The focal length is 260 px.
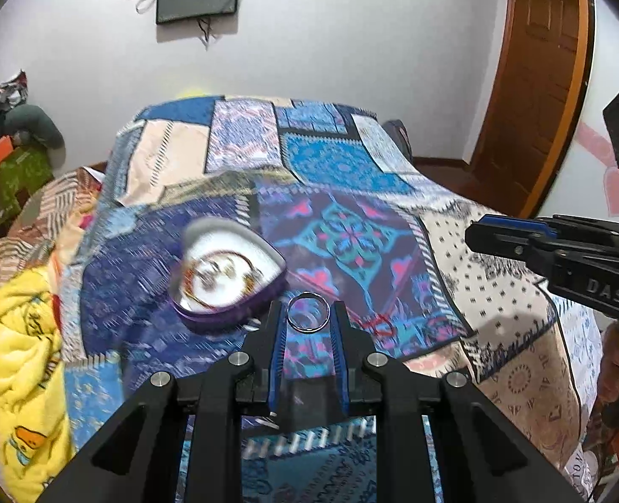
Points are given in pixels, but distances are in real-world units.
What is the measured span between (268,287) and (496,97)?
2.242 metres

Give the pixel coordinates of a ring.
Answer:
(309, 318)

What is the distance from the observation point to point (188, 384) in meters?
0.068

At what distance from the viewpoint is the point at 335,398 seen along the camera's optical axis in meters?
0.169

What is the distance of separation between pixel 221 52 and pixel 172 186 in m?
1.050

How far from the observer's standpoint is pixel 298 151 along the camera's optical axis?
0.578 metres

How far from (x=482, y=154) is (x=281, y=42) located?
1.733 meters

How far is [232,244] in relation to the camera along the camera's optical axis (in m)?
0.234

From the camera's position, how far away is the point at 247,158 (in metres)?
0.528

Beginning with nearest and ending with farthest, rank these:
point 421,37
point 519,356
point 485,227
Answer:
point 485,227 → point 519,356 → point 421,37

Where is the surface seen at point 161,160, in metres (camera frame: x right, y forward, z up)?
(-0.313, 0.462, 0.190)

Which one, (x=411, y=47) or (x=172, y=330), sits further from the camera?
(x=411, y=47)

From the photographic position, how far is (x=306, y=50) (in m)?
1.079

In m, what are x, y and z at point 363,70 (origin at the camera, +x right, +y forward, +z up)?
(0.319, 1.231, 1.061)

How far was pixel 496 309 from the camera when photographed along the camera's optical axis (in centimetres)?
22.8

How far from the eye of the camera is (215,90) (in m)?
1.116

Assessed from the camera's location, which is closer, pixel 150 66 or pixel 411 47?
pixel 150 66

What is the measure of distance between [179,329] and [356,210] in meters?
0.239
